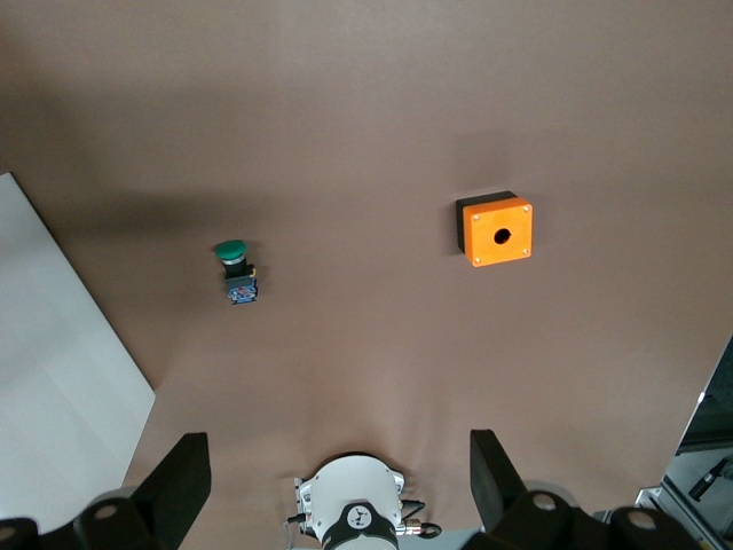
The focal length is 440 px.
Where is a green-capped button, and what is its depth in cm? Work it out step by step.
Location: (230, 251)
Opposite edges: (215, 252), (245, 248)
Apparent size = √((245 − 215)² + (252 − 248)²) = 30 px
Physical size ≈ 3.7 cm
Depth = focal length × physical size / apparent size = 440 × 3.7 / 30 = 54.3 cm
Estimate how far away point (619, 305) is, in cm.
71.1
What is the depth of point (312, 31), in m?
0.478
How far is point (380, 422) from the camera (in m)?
0.755
